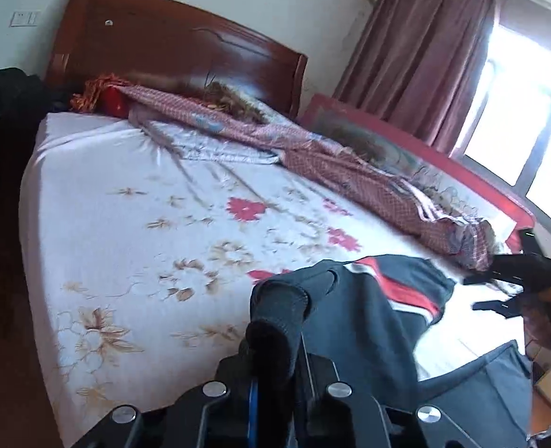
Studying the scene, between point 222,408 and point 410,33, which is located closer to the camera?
point 222,408

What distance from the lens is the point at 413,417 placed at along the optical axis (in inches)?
2.28

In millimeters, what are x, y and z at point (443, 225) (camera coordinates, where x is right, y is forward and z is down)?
(587, 907, -10)

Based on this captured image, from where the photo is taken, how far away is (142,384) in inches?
7.61

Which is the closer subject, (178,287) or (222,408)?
(222,408)

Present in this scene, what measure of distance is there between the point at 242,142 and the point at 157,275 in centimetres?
85.3

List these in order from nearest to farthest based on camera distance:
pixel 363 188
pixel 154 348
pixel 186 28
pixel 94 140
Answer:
pixel 154 348 → pixel 94 140 → pixel 363 188 → pixel 186 28

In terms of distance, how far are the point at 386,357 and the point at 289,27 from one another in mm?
2259

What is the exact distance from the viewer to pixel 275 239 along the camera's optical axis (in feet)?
1.725

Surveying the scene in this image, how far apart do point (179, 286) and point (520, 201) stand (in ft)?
7.828

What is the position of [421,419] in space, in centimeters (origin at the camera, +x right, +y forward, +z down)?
(3.8, 5.6, 4.9)

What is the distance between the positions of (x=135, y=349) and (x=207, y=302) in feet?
0.357

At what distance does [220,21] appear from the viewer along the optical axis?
1.471 meters

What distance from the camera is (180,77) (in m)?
1.484

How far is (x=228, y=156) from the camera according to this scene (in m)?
0.893

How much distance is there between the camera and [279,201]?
0.728 meters

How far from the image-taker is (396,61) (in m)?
2.120
